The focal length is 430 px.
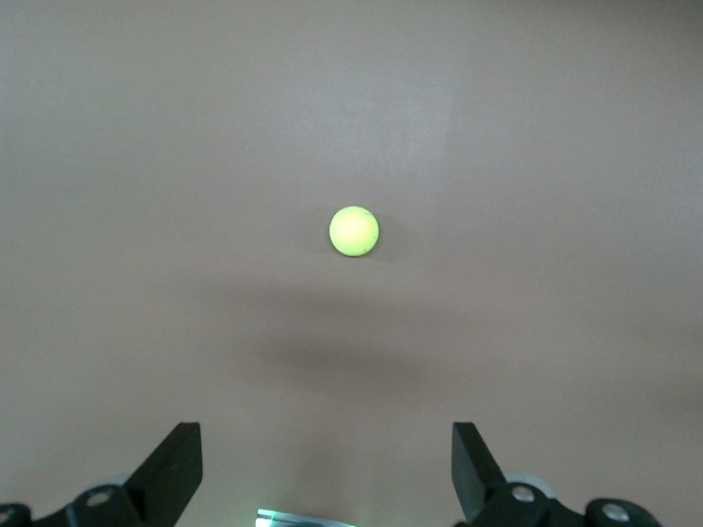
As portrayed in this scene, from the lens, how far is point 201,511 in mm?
685

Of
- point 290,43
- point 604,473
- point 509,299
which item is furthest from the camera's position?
point 604,473

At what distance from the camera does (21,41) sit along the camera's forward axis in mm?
569

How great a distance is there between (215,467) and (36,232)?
0.444 meters

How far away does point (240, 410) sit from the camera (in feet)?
2.140

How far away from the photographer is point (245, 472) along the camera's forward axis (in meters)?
0.671

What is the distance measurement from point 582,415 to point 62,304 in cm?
80.0

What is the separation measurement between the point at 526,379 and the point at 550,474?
0.165m

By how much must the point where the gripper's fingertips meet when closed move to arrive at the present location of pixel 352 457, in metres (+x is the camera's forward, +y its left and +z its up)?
(0.497, -0.006, -0.233)

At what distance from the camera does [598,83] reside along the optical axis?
55.9cm

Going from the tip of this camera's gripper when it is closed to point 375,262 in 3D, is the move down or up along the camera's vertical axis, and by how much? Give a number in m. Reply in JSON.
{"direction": "up", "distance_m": 0.070}

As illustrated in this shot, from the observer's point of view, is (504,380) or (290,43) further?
(504,380)

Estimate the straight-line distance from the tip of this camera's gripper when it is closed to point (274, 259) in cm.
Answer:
46.5

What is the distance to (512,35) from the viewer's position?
0.551 m

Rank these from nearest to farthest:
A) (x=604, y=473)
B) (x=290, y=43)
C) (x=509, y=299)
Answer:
(x=290, y=43) → (x=509, y=299) → (x=604, y=473)

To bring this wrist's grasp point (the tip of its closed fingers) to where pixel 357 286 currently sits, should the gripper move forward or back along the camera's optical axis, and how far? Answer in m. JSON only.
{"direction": "forward", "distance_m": 0.451}

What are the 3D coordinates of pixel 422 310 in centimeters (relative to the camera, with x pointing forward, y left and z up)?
(61.8, -9.8, -6.1)

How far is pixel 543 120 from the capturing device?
0.568 metres

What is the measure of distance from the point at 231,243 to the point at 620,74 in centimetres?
57.3

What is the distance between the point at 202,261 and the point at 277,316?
134 mm

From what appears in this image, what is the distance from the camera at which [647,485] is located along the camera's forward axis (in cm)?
65.6

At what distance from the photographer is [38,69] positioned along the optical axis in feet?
1.884

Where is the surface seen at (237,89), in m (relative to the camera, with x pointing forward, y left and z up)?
(0.572, 0.158, 0.241)

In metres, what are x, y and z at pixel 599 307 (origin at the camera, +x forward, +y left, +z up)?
(0.610, -0.353, -0.057)

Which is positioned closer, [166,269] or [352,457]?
[166,269]

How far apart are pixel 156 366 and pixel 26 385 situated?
21.1cm

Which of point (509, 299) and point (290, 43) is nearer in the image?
point (290, 43)
